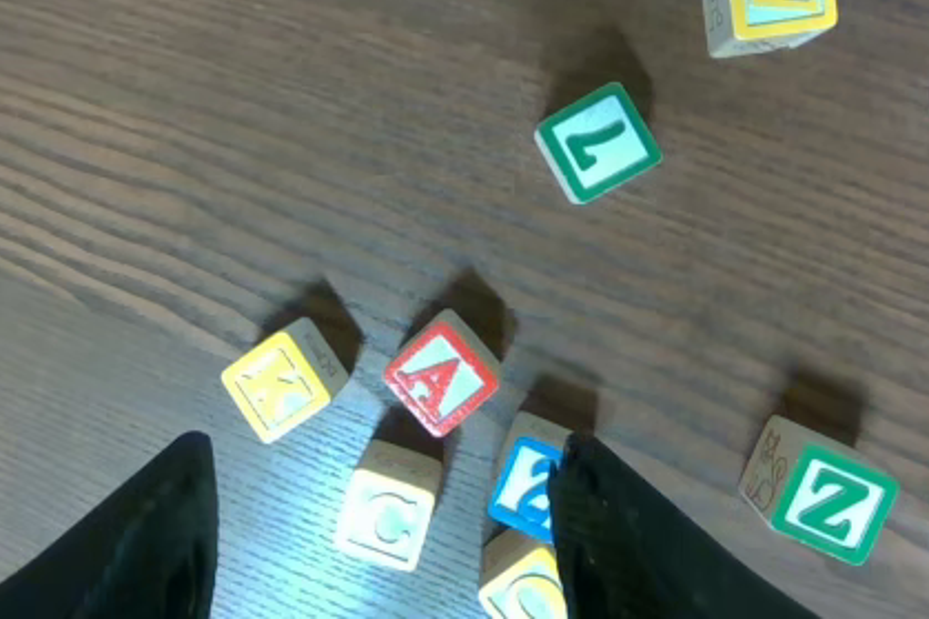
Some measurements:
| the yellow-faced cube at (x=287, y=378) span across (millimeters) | 38 |
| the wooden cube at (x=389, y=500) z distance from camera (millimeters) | 244 |
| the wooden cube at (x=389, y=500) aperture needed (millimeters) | 29 |
